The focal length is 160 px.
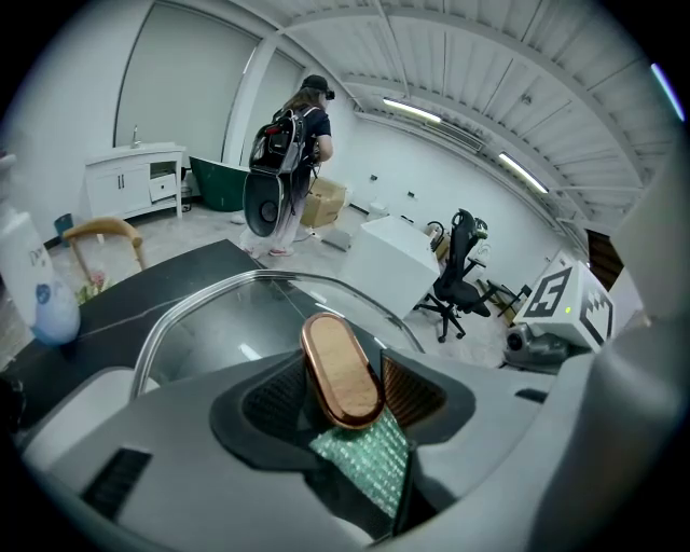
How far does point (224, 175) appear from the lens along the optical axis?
148.8cm

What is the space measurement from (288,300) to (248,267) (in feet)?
0.272

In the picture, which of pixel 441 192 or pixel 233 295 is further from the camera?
pixel 441 192

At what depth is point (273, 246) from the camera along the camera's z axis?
147.9cm

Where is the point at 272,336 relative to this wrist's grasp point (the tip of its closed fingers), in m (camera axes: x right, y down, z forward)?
(-0.079, 0.012, 0.041)

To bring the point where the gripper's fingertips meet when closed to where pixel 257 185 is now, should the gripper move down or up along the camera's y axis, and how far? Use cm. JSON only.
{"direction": "up", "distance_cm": 65.7}

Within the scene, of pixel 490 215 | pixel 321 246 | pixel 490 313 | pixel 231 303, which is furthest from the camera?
pixel 490 215

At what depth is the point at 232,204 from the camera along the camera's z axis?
73.18 inches

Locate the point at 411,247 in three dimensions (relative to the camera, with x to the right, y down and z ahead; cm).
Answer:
(63.1, -23.3, 141.8)

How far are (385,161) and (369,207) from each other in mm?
1477

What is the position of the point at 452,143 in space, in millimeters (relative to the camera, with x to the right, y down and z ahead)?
(2589, -3052, 2791)

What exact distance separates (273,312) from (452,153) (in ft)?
16.753

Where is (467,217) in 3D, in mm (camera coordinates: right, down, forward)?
(1042, -465, 1123)

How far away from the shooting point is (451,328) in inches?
65.85

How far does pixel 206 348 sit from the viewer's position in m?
0.114

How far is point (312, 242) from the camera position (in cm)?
203.5

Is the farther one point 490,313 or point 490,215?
point 490,215

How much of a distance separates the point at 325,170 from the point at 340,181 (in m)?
0.756

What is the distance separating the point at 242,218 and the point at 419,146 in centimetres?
448.0

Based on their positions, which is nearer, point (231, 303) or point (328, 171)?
point (231, 303)

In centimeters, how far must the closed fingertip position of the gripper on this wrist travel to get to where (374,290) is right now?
138.5

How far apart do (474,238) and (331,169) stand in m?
4.375

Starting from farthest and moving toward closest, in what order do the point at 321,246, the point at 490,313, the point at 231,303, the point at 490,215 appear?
the point at 490,215 > the point at 321,246 > the point at 490,313 > the point at 231,303

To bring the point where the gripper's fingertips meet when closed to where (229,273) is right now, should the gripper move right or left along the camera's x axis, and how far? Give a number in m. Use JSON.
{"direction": "left", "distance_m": 0.162}

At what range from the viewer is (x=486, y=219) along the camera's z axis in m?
3.300

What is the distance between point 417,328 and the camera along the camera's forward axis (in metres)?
1.479

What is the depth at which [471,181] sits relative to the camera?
3159 mm
